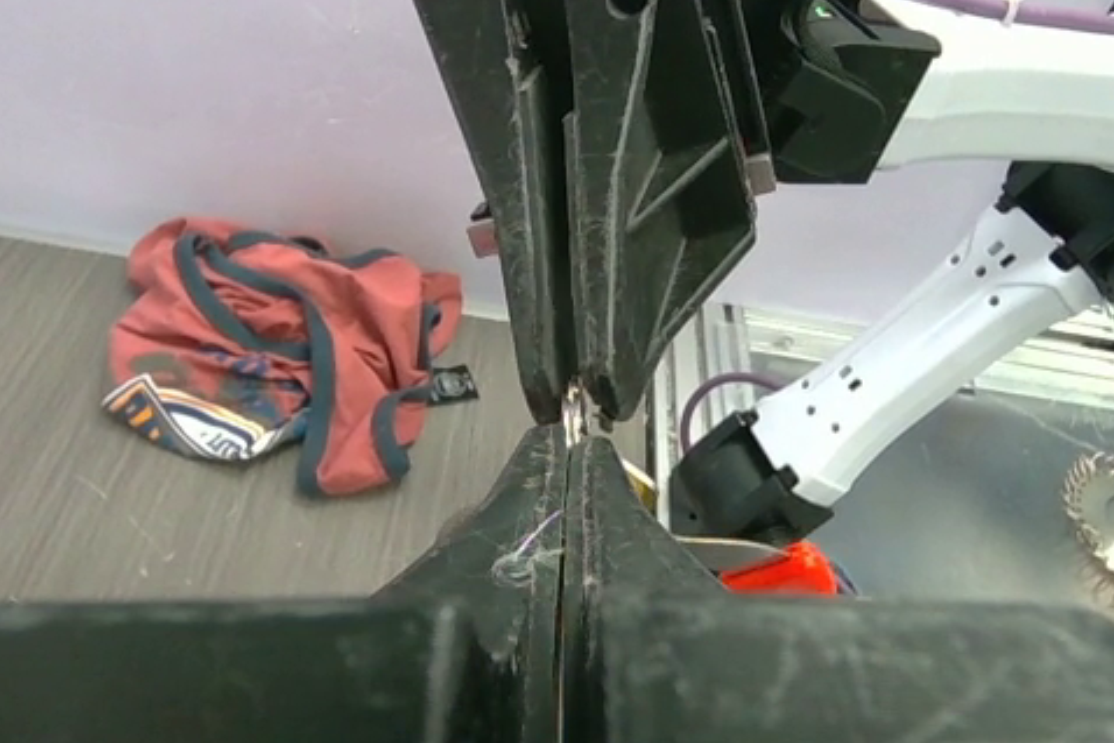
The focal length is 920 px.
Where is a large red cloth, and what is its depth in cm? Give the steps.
Position in the image: (255, 343)
Edge pixels: (132, 306), (428, 396)
Apparent size = √((428 − 132)² + (396 − 306)²) = 309 px
Actual size ≈ 23.2 cm
Depth = focal length × actual size ÷ apparent size = 920 × 23.2 ÷ 309 = 69.1 cm
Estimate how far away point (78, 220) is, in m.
0.833
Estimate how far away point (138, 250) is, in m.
0.732
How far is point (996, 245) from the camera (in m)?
0.492
